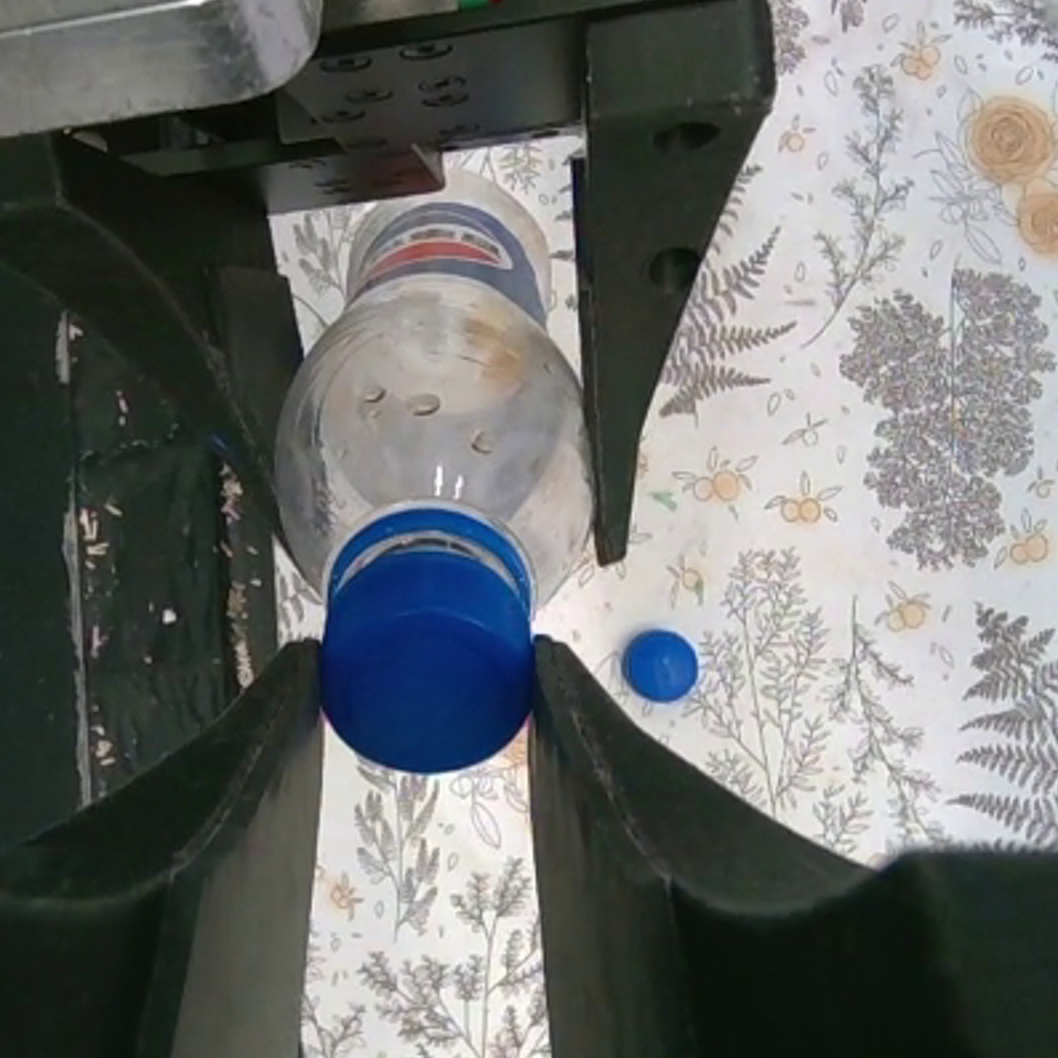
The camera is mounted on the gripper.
### How wide should I open the fingers to get around the blue cap at (x=662, y=667)?
A: 29 millimeters
B: 17 millimeters
C: 51 millimeters
A

### How much is the distance from the bottle at (x=430, y=467) to the blue cap at (x=662, y=667)?
A: 289 millimeters
B: 82 millimeters
C: 154 millimeters
A

